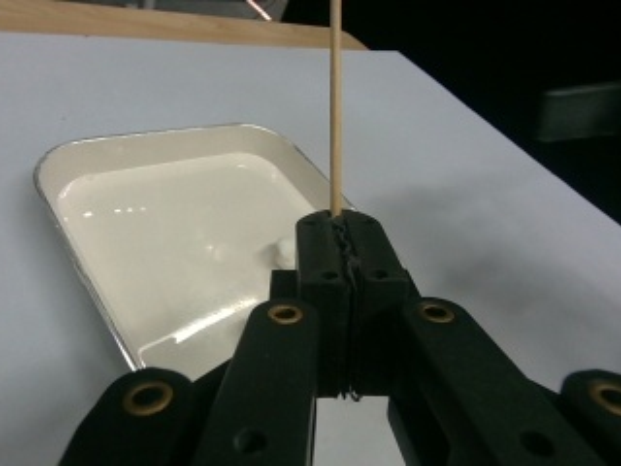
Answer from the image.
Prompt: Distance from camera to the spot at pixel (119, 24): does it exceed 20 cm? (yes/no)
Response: yes

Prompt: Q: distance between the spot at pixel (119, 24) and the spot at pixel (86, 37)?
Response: ~8.4 cm

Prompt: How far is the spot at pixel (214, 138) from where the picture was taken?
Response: ~25.5 cm

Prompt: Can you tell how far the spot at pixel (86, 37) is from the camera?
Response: ~29.9 cm

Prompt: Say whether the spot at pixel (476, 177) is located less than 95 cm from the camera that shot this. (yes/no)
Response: yes

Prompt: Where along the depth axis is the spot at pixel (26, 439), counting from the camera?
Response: ~12.9 cm

